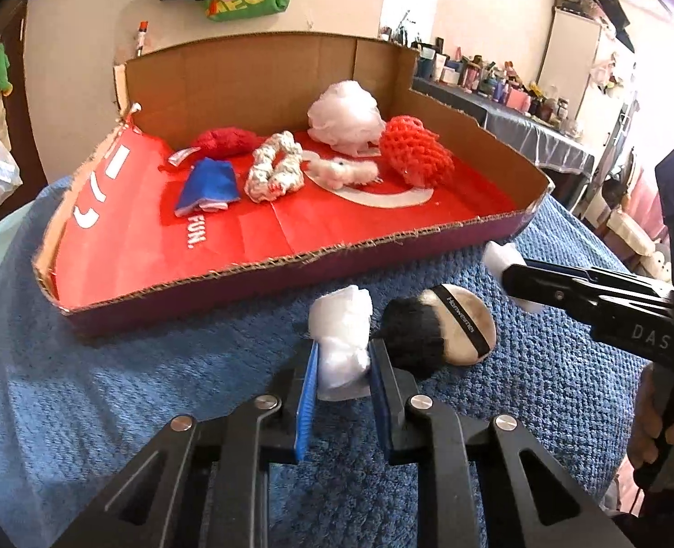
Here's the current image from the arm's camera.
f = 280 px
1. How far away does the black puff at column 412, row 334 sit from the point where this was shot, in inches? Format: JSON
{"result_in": 4.8}
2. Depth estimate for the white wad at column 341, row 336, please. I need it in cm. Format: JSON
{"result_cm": 11.7}
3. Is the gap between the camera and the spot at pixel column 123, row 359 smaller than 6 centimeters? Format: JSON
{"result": false}
